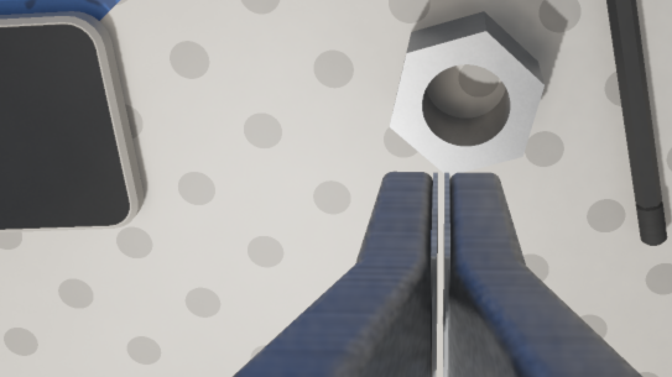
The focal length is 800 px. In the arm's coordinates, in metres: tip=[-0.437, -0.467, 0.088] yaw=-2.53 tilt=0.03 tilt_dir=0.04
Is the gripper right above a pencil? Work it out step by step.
Pencil: at (623, 10)
Where the gripper would land: (449, 55)
Error right in the image ≈ 0.048 m
Error up in the image ≈ 0.009 m
Image right, in the arm's axes = (cos(yaw), sin(yaw)) = (cos(-2.53), sin(-2.53)) = (-0.819, -0.574)
Image up, in the arm's axes = (-sin(yaw), cos(yaw)) = (0.574, -0.819)
Move = error right · image right + error up · image up = 0.048 · (-0.819, -0.574) + 0.009 · (0.574, -0.819) = (-0.034, -0.035) m
New position = tip + move = (-0.437, -0.467) + (-0.034, -0.035) = (-0.471, -0.502) m
Length of the move = √((-0.034)² + (-0.035)²) = 0.049 m
Lined up (within 0.02 m)? 0.049 ≥ 0.02, so no
